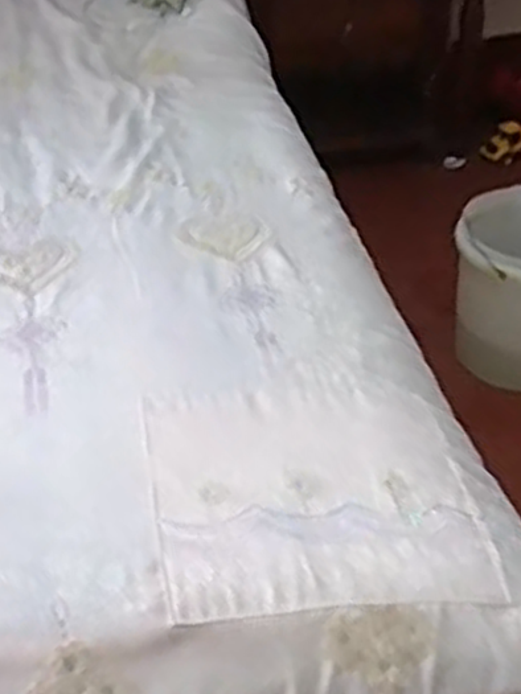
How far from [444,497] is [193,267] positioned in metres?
0.490

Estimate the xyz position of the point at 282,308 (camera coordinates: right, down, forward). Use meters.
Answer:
(0.029, -0.055, 1.371)

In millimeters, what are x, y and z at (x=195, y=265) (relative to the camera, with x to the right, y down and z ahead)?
(-97, -120, 1417)

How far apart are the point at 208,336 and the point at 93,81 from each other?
797 millimetres

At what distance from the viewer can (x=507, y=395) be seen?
2.014 metres

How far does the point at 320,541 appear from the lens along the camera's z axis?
106.7 centimetres

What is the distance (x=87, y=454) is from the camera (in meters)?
1.152

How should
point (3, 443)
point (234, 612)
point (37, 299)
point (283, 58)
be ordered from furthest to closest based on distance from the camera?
point (283, 58) → point (37, 299) → point (3, 443) → point (234, 612)

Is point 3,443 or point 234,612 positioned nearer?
point 234,612

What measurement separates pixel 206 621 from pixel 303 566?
11.7 centimetres

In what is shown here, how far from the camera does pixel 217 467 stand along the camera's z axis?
1127 mm

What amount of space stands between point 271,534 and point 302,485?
78mm

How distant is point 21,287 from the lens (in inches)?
54.80

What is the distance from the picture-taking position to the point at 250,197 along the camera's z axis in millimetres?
1590

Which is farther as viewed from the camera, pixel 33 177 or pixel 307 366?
pixel 33 177

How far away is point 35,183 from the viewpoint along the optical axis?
1618mm

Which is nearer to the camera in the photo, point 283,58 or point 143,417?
point 143,417

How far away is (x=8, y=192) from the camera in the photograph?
1581mm

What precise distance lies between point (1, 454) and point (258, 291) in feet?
1.445

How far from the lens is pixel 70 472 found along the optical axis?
44.43 inches

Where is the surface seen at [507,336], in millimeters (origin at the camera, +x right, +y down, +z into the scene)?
(468, -23, 1921)

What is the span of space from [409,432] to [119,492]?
36.0 cm

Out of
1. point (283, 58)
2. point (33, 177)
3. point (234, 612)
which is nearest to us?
point (234, 612)
